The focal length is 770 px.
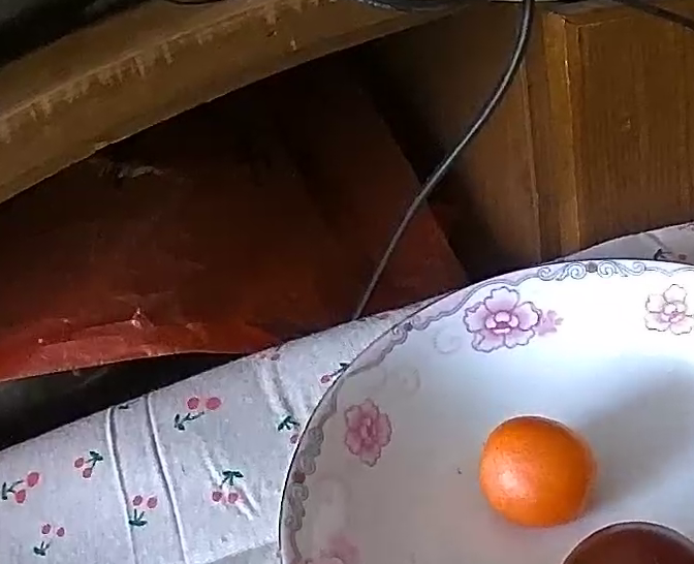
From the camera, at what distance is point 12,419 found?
31.5 centimetres

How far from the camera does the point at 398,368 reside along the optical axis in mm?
248

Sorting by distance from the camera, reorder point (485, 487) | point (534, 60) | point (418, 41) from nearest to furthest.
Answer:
point (485, 487)
point (534, 60)
point (418, 41)

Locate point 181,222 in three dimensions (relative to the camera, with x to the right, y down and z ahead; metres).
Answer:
(-0.071, -0.027, 0.325)

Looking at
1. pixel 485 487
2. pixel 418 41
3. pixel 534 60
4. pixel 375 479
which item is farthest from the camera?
pixel 418 41

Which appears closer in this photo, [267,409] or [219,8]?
[219,8]

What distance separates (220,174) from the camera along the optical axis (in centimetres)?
35.5

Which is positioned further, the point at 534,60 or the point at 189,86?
the point at 534,60

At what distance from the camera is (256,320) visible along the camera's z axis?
31.1 centimetres

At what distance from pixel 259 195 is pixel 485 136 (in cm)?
11.1

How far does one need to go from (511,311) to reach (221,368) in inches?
4.45

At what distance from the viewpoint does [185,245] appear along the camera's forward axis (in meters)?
0.32

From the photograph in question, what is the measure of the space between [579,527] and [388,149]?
27.2cm

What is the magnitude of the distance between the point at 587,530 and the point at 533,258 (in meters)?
0.18

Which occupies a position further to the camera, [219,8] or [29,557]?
[29,557]

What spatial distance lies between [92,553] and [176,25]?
17.4cm

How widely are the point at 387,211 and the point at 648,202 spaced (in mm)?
146

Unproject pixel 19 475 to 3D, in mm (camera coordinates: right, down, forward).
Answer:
(-132, 68, 279)

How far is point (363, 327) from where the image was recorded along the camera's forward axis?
0.950ft

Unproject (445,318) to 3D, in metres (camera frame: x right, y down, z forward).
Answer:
(0.033, 0.012, 0.257)

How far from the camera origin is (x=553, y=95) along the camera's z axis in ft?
0.93

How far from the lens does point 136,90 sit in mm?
214

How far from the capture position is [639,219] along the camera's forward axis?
30.5 cm
